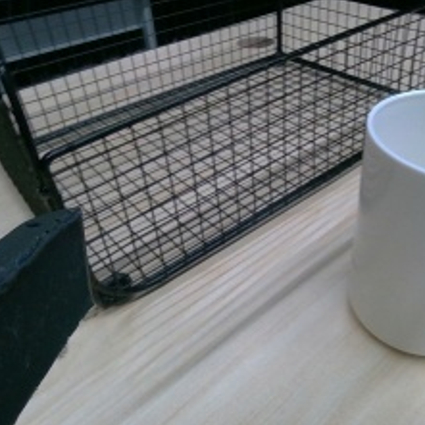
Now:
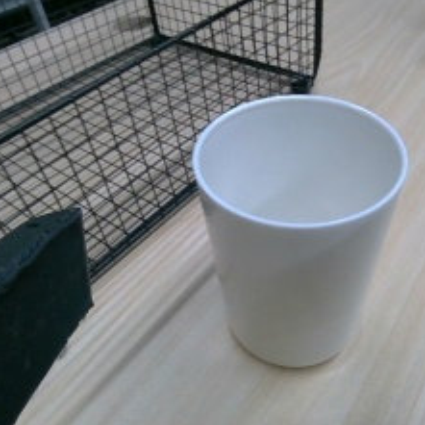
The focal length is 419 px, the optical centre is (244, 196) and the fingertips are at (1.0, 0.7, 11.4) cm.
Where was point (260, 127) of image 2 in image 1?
[413, 118]
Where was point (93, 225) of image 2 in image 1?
[207, 210]
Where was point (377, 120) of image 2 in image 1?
out of view
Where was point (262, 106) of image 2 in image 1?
[415, 98]
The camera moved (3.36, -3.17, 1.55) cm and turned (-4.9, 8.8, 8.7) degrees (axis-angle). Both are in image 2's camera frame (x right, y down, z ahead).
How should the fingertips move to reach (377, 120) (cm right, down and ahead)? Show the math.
Same point in image 1: out of view, so can't triangulate
Depth ≈ 15.4 cm
Right of the camera = (x - centre x) × depth / focal length = (377 - 244) × 15.4 / 419 = 4.9 cm
Down from the camera = (y - centre y) × depth / focal length = (120 - 196) × 15.4 / 419 = -2.8 cm
Offset = (right, down, depth) - fingertips = (4.9, -2.8, 15.4) - (1.0, 0.7, 11.4) = (3.9, -3.5, 4.0) cm
Would the fingertips close on that exact spot? no
